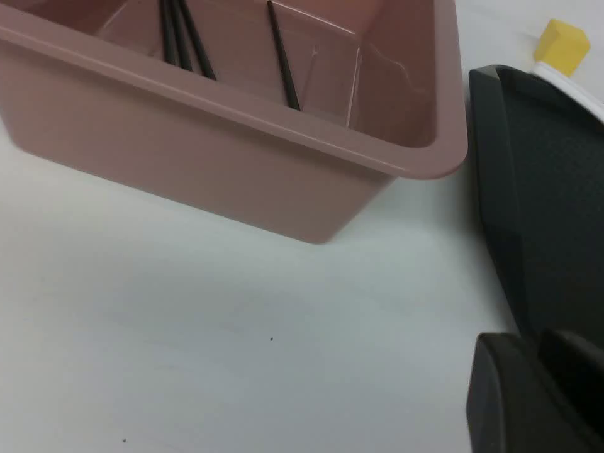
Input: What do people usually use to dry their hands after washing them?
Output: A towel
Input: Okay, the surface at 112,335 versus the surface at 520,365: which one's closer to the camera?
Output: Should be the surface at 520,365.
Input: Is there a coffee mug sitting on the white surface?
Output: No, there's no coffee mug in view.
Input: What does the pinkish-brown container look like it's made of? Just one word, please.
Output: Plastic
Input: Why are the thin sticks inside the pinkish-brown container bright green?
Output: They aren't green; the thin sticks in that container are black.
